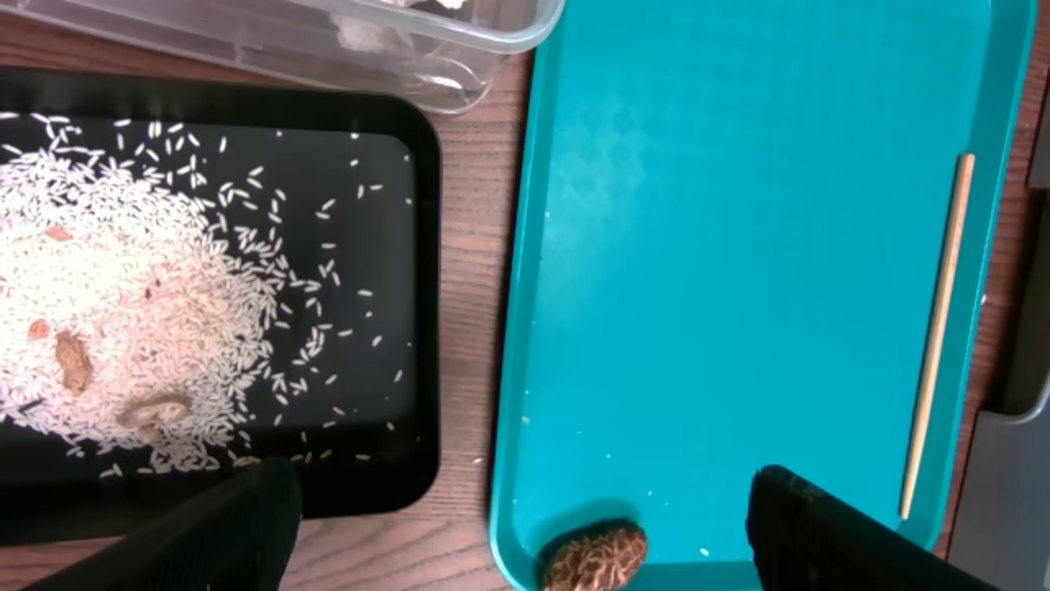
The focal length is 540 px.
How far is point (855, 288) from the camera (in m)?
0.331
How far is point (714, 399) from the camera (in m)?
0.317
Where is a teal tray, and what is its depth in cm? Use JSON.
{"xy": [757, 125], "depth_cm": 30.5}
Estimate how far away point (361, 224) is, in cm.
26.2
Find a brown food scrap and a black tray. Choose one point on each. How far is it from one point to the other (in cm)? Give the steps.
Brown food scrap: at (71, 352), depth ≈ 23.6 cm
Black tray: at (63, 503), depth ≈ 24.1 cm
Difference in the image plane ≈ 7.0 cm
Depth difference = 24.1 - 23.6 = 0.5 cm
Straight-line distance = √(difference in the image plane² + depth difference²) = √(7.0² + 0.5²) = 7.0 cm
